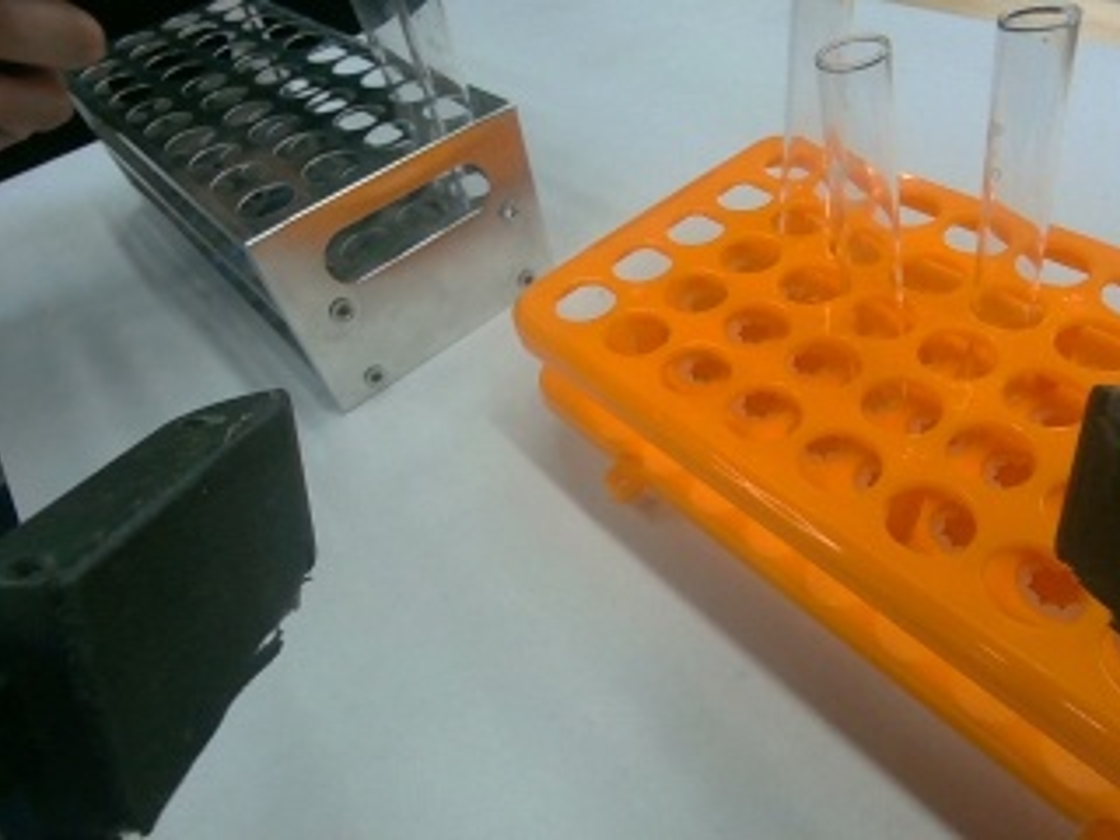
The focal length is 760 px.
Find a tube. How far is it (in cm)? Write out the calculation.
Location: (1034, 120)
Endpoints: (988, 160), (1054, 168)
Apparent size = sqrt((1054 - 988)**2 + (168 - 160)**2) = 66 px
True size ~ 1.4 cm
Distance from the camera = focal length * true size / apparent size = 760 * 1.4 / 66 = 16.1 cm
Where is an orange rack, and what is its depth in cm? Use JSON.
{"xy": [848, 425], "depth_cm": 17.3}
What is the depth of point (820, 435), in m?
0.173
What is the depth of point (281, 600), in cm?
8.1
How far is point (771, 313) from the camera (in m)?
0.205
